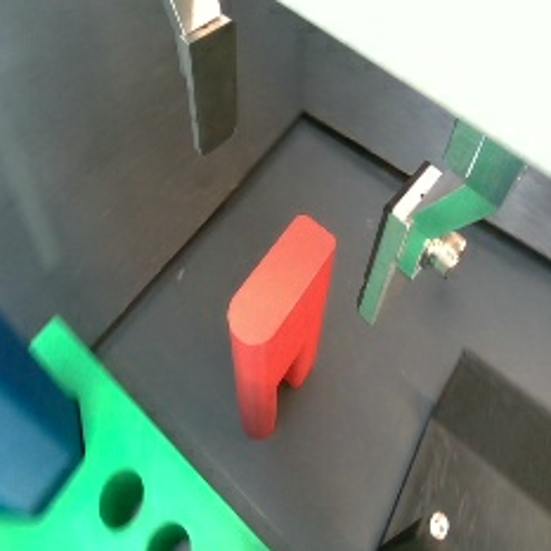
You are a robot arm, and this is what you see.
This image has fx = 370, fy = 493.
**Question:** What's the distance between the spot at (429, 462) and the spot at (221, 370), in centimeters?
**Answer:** 14.3 cm

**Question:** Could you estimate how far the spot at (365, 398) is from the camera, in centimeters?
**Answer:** 25.6 cm

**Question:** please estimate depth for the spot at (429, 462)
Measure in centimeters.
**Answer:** 23.1 cm

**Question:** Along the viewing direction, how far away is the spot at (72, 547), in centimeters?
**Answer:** 16.7 cm

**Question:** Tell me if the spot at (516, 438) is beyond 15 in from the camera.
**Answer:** no

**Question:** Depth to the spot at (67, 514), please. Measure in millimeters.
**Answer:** 173 mm

